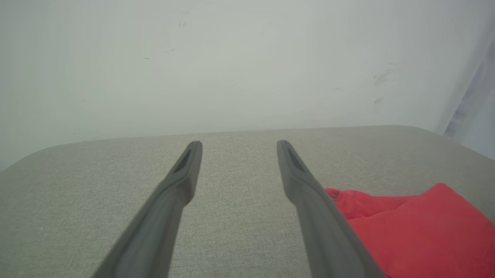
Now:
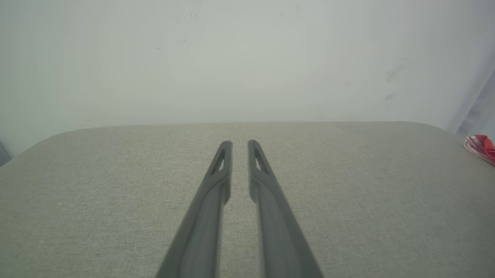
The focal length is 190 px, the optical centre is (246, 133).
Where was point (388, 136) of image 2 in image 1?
[378, 141]
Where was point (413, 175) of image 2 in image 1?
[406, 182]
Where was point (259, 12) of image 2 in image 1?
[248, 21]
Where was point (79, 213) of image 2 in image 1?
[62, 239]
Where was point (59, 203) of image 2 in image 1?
[41, 228]
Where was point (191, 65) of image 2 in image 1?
[180, 74]
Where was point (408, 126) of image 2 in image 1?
[398, 130]
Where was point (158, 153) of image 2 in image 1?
[147, 168]
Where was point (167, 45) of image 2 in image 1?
[155, 55]
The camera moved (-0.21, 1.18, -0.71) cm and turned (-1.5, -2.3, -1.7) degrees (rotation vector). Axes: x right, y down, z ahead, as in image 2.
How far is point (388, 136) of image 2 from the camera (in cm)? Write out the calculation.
Same point in image 1: (378, 141)
Lens distortion: small
Without the rotation = (378, 141) rotated by (1.5, 2.3, 1.7) degrees = (389, 140)
Shift in y = 140 − 136 = 4 px, too small to triangulate
Depth by eye ≈ 44.9 cm
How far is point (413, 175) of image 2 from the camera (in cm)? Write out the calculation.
Same point in image 1: (406, 182)
Lens distortion: too large to triangulate
Depth by eye ≈ 31.6 cm
